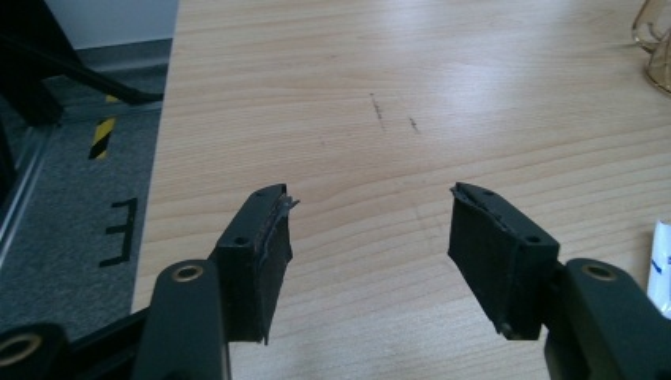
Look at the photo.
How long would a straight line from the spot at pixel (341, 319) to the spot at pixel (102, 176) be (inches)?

approximately 42.7 inches

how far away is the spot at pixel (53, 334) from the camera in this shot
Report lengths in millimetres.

approximately 54 millimetres

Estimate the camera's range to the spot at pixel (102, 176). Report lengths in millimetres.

approximately 992 millimetres

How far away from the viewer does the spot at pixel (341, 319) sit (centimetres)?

approximately 15.5 centimetres

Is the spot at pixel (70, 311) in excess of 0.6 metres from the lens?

yep

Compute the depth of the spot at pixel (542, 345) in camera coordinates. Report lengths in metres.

approximately 0.146 metres

